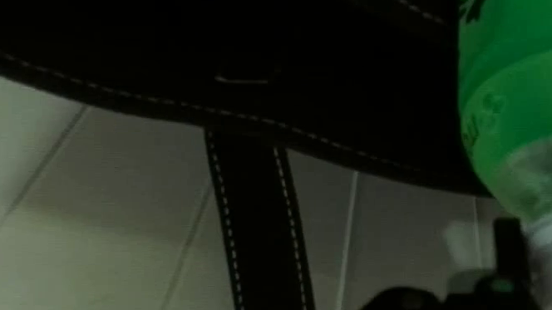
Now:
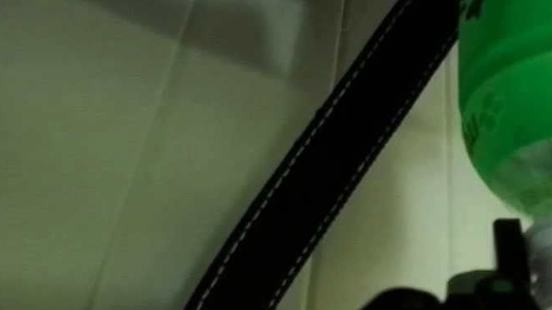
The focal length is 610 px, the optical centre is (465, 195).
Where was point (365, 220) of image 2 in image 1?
out of view
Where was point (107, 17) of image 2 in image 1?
hidden
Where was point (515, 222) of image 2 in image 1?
on the gripper
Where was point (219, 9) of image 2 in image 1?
hidden
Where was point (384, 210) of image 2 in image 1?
out of view
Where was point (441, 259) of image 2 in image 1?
out of view
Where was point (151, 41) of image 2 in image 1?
out of view
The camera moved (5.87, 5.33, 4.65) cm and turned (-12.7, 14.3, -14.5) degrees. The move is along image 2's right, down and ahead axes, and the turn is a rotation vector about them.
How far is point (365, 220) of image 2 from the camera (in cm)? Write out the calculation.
Match in image 1: out of view, so can't triangulate
Depth ≈ 33.1 cm
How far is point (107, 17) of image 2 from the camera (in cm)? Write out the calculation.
Match in image 1: hidden, so can't triangulate
Depth ≈ 28.5 cm
